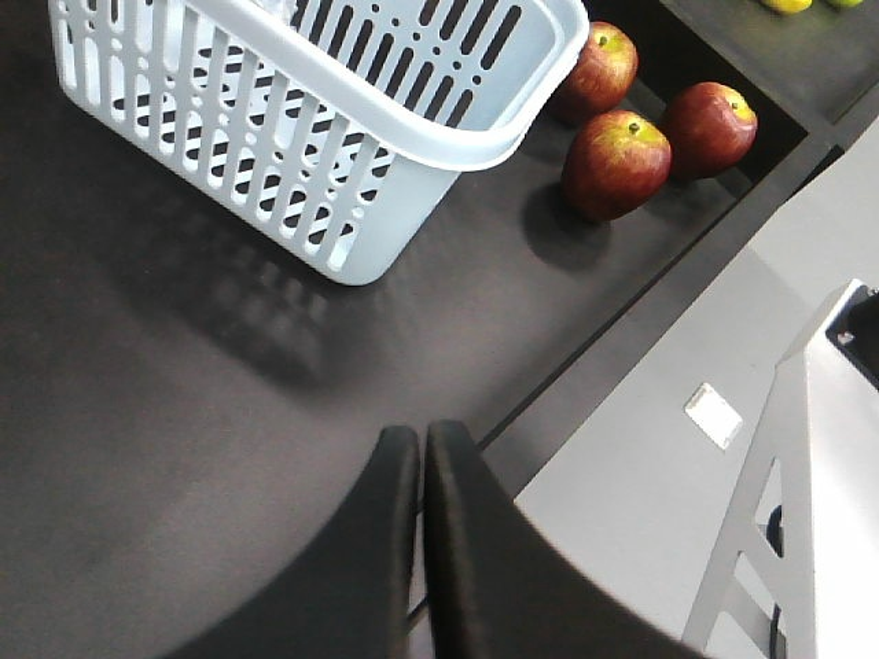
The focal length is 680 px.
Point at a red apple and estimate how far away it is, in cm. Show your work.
Pixel: (618, 164)
Endpoints: (579, 132), (646, 199)
Apparent size = √((646 - 579)² + (199 - 132)²) = 95 px
Real size ≈ 6.9 cm
Depth = focal length · real size / apparent size = 680 · 6.9 / 95 = 49.4 cm
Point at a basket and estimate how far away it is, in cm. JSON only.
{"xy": [324, 165], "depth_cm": 32.8}
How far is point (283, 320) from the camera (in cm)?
37.7
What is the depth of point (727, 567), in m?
0.450
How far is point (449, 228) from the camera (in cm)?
47.1
